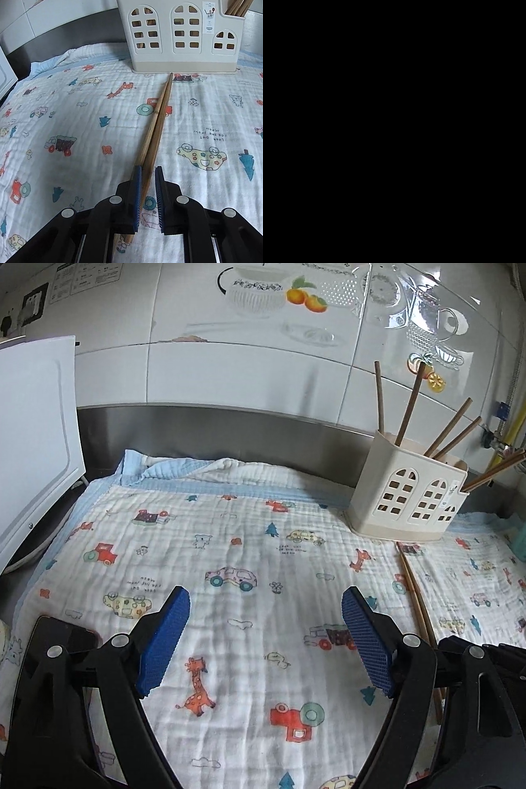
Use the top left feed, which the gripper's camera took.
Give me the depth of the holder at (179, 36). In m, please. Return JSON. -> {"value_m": 0.187}
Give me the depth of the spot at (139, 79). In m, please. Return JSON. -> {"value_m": 0.244}
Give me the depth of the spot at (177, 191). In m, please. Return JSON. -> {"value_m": 0.087}
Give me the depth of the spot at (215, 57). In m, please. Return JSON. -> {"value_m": 0.199}
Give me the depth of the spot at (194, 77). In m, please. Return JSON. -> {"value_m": 0.218}
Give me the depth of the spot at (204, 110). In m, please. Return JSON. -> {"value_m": 0.173}
